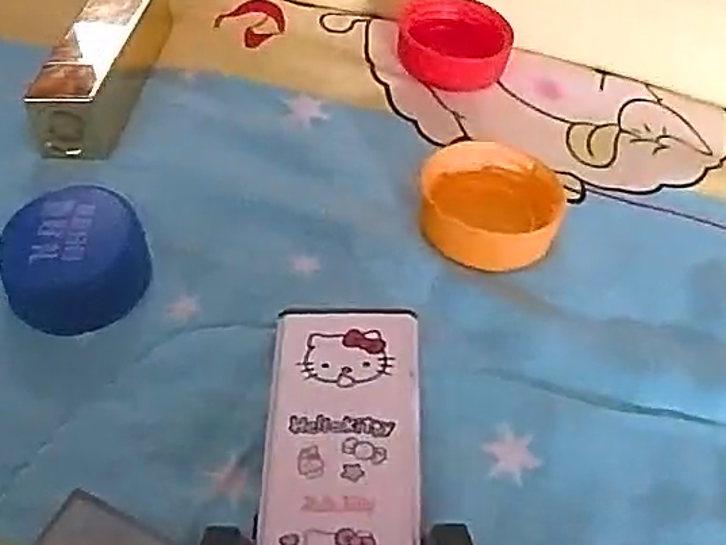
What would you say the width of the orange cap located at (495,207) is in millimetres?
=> About 30 mm
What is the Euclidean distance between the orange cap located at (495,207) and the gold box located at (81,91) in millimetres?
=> About 95 mm
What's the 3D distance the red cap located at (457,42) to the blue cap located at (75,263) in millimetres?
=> About 123 mm
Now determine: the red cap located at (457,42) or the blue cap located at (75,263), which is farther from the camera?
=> The red cap
